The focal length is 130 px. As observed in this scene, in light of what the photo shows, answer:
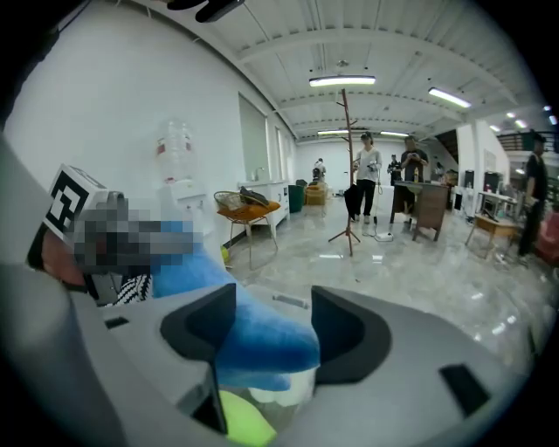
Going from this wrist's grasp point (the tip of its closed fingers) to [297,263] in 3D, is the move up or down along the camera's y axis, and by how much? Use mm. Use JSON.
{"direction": "down", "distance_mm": 334}

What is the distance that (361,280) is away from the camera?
88.9cm

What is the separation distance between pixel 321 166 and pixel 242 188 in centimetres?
458.3

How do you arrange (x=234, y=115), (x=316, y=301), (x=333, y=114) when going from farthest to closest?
(x=333, y=114), (x=234, y=115), (x=316, y=301)

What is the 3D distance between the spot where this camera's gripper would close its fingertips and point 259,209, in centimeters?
98.3

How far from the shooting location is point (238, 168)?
1796mm

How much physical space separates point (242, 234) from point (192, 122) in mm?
1549

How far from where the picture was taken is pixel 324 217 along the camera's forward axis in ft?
8.656

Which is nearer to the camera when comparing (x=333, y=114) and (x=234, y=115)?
(x=234, y=115)

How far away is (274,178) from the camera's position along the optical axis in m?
3.468

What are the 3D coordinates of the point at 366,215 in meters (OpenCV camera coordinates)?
(1.792, -0.155, 2.211)

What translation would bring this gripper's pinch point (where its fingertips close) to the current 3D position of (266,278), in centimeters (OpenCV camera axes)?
(-3.9, 41.1, 96.8)

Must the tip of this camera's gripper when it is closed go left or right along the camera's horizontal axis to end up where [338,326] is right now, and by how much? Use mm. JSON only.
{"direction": "right", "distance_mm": 45}

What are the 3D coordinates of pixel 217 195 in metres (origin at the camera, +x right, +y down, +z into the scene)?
(-0.473, -0.243, 1.077)

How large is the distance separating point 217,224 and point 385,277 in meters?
1.727

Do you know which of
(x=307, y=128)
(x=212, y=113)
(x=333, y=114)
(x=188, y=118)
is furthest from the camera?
(x=307, y=128)

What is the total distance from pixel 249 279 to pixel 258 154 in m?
2.458

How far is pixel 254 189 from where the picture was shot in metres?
1.758

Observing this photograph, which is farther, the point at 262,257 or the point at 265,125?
the point at 265,125

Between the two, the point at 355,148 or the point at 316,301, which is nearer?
the point at 316,301

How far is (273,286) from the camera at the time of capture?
38.08 inches

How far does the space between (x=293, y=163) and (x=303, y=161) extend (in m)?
0.648

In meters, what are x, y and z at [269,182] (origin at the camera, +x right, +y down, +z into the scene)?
(-0.036, -0.521, 1.661)

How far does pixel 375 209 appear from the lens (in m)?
2.841

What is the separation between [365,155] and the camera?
181.3cm

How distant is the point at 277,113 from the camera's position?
3.227m

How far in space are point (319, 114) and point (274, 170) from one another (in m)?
2.621
